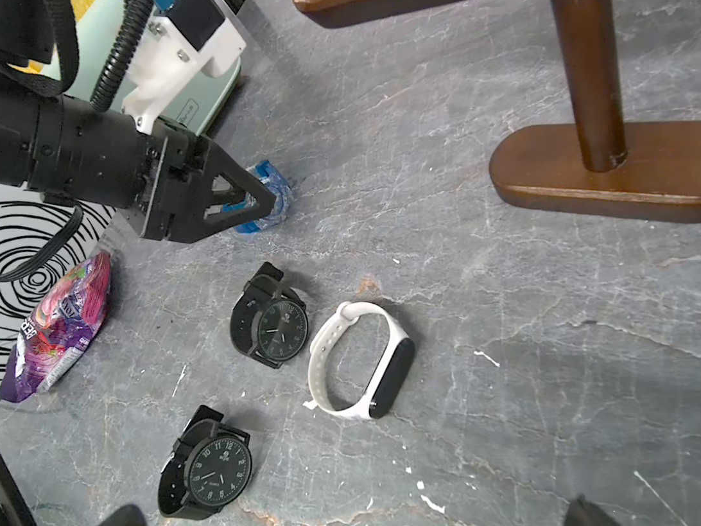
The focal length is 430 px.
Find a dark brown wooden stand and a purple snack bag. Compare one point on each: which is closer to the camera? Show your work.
Dark brown wooden stand: at (656, 171), depth ≈ 20.8 cm
Purple snack bag: at (57, 334), depth ≈ 45.9 cm
Compare the depths: 20.8 < 45.9
Answer: dark brown wooden stand
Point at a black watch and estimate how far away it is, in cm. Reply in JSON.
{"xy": [207, 473], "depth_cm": 26.0}
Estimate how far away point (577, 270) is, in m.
0.224
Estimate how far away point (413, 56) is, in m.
0.387
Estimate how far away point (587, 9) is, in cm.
16.0
